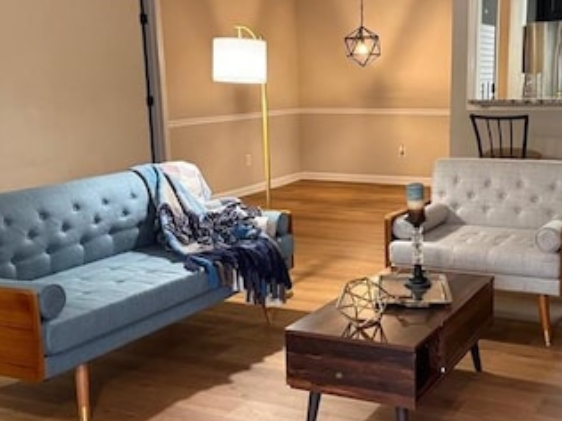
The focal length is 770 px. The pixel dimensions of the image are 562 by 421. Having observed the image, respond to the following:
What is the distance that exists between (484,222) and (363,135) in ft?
15.8

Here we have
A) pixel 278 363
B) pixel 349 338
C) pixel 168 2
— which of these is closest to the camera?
pixel 349 338

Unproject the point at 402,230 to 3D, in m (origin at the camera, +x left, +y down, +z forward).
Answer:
(-0.66, 0.11, 4.11)

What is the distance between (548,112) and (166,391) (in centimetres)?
362

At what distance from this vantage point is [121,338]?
10.7 ft

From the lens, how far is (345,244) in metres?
5.97

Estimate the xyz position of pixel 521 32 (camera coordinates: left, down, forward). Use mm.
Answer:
(-2019, -1491, 6294)

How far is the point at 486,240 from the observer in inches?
156

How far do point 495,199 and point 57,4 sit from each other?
3290 mm

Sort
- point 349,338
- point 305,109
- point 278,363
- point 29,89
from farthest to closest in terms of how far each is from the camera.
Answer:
point 305,109 → point 29,89 → point 278,363 → point 349,338

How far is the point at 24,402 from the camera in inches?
131

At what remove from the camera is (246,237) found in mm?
4053

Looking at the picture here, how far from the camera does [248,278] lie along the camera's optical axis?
3851 mm

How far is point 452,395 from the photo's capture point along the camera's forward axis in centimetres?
315

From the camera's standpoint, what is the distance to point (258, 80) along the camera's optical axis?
18.0 ft

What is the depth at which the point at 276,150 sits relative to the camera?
9020 millimetres

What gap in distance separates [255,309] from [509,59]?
329cm

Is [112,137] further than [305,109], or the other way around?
[305,109]

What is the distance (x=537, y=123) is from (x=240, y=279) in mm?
2935

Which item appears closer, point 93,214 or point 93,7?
point 93,214

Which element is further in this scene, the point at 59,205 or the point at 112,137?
the point at 112,137

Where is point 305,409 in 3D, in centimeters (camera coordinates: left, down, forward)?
(-10, 80, 310)

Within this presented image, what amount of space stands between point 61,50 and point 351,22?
168 inches
